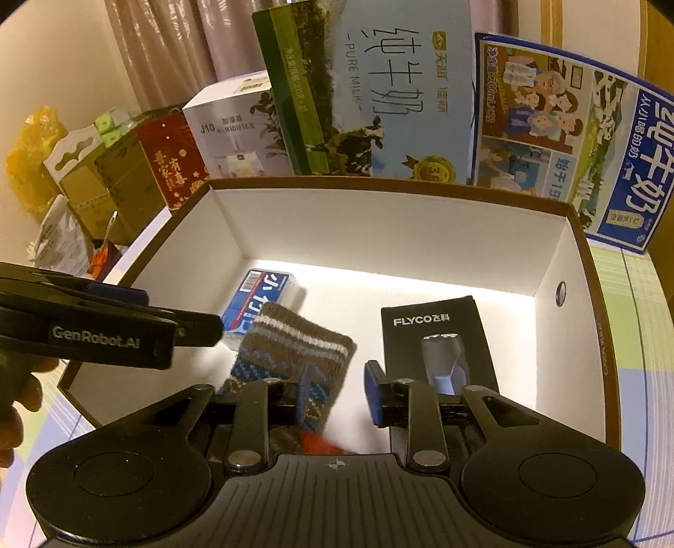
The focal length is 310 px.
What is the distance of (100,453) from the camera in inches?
1.84

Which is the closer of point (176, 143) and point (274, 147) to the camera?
point (274, 147)

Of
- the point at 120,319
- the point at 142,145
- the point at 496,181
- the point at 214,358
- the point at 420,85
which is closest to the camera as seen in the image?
the point at 120,319

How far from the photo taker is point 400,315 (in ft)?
0.78

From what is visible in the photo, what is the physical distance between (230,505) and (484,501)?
44mm

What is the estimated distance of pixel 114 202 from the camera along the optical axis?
834 mm

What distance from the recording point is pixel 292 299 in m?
0.31

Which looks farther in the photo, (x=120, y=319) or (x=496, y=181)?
(x=496, y=181)

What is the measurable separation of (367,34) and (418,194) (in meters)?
0.16

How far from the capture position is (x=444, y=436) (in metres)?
0.06

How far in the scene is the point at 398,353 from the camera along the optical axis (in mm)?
220

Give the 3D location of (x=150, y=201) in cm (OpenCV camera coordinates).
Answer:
(-70.8, -34.0, 101.3)

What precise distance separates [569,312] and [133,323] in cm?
25.4

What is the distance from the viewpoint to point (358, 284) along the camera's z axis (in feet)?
1.05

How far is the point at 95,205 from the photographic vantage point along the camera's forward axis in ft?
2.71

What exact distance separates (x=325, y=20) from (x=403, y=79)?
0.09 m

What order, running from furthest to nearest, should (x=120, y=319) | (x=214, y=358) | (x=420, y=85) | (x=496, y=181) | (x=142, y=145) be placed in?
(x=142, y=145) > (x=496, y=181) > (x=214, y=358) > (x=420, y=85) > (x=120, y=319)

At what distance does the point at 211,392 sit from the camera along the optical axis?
0.276 feet

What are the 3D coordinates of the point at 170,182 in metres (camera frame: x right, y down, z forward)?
(-0.258, -0.169, 0.421)

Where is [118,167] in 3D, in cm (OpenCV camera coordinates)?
(-74.6, -42.4, 82.4)

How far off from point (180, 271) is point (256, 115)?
0.621 ft

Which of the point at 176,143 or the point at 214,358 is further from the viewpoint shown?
the point at 176,143

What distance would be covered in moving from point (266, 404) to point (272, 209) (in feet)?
0.80
